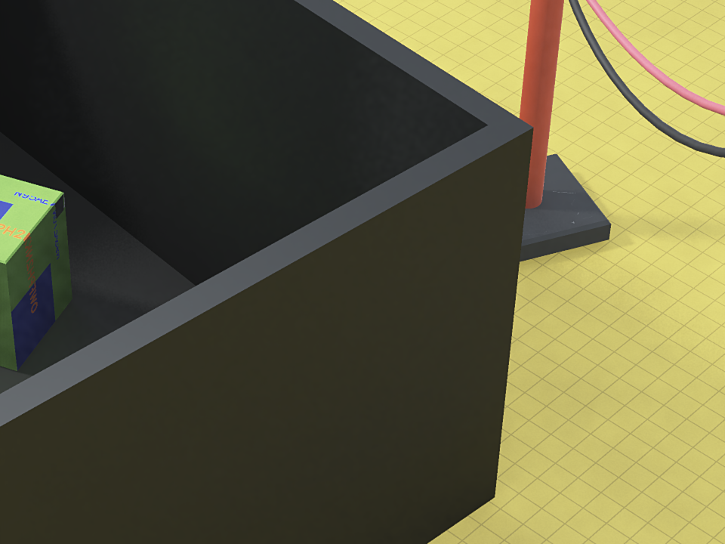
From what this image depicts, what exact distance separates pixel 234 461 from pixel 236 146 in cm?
22.9

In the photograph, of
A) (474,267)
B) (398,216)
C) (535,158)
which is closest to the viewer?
(398,216)

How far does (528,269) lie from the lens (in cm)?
112.6

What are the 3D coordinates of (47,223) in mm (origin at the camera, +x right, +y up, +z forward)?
(-156, 24, 1035)

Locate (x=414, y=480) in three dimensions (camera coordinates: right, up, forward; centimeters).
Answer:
(2.3, -9.3, 93.4)

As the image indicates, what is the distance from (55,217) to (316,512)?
0.791 feet

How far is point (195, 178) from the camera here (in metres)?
1.054

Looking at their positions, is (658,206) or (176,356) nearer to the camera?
(176,356)

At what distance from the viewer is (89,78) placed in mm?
1091

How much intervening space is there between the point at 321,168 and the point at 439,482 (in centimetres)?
15.4

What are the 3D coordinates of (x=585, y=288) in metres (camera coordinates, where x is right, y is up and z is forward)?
(0.119, -0.009, 1.115)

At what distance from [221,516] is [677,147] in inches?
18.68

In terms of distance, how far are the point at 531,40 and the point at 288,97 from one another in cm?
17.2

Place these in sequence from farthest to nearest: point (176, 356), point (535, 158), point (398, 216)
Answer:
point (535, 158), point (398, 216), point (176, 356)

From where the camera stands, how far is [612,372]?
41.96 inches

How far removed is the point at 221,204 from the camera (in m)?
1.045

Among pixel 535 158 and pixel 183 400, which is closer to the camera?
pixel 183 400

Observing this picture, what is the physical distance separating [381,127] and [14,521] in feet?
0.855

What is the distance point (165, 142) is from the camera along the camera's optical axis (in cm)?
106.0

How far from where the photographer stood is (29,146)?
1.178m

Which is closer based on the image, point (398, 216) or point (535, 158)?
point (398, 216)

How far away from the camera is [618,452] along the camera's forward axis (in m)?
1.023

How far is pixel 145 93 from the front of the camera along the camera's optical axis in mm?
1054
